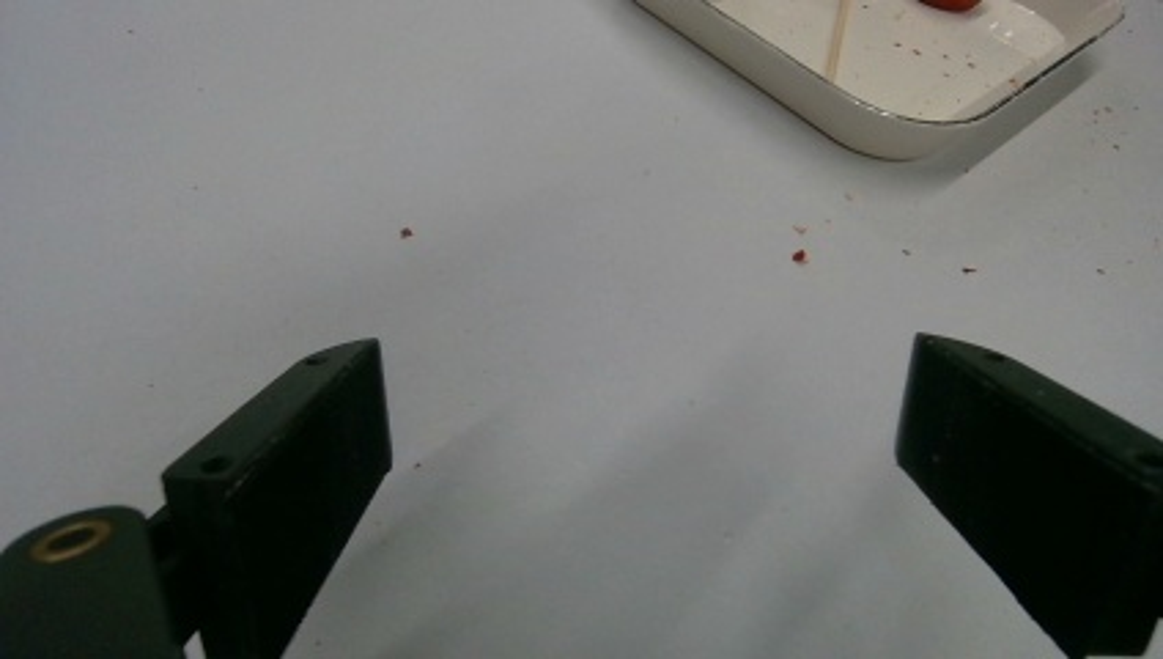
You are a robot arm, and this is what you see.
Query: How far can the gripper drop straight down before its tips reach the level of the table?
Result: 0.017 meters
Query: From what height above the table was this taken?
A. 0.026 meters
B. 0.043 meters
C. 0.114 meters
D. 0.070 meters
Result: C
